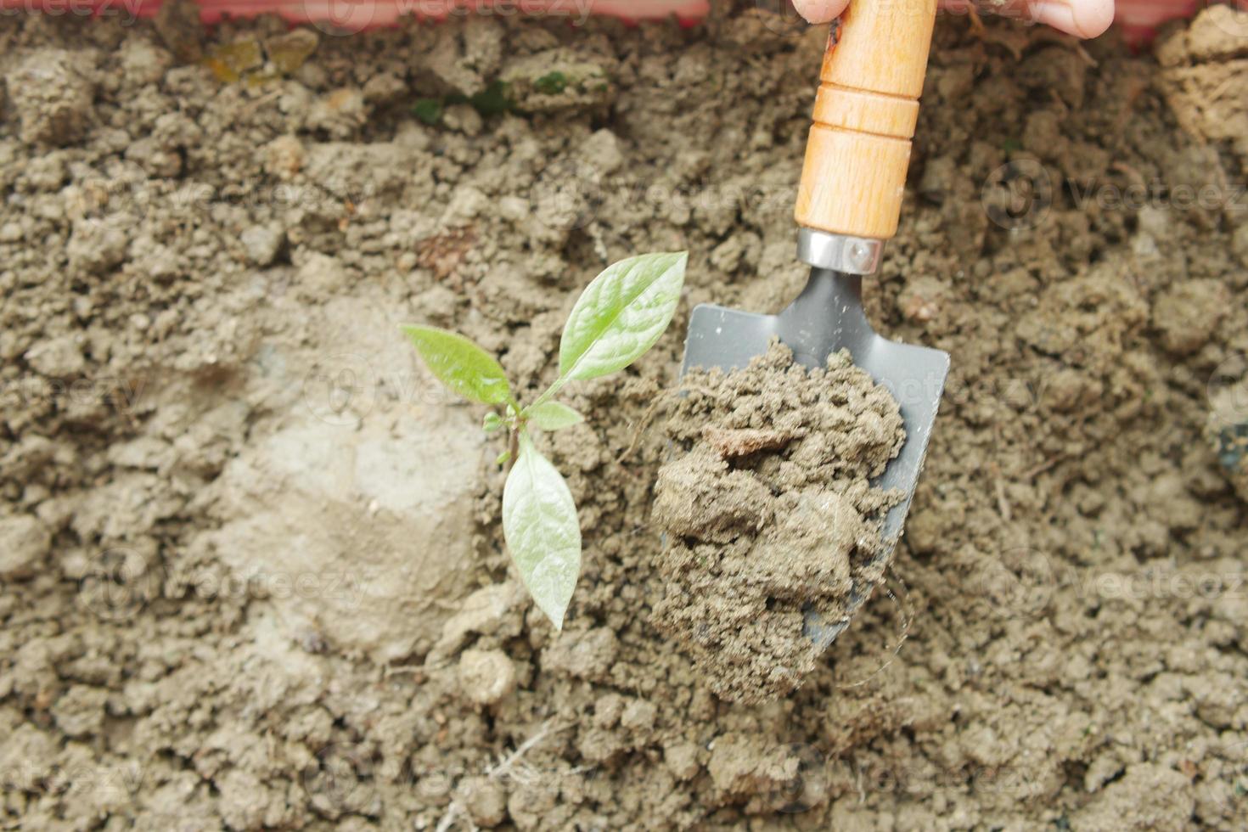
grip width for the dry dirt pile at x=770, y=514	6.4 cm
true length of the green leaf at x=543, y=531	5.1 cm
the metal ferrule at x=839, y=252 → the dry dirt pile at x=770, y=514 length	7.4 cm
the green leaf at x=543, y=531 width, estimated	1.9 cm
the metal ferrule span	2.3 cm
